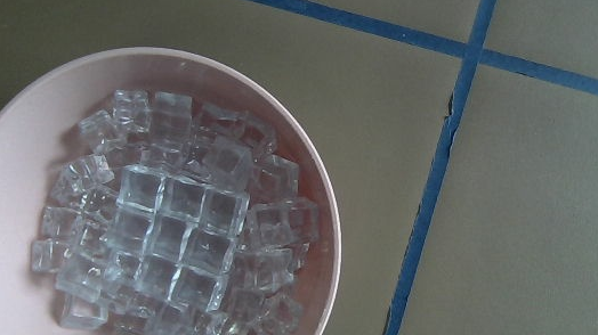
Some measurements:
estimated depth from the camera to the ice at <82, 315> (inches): 13
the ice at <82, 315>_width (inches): 1
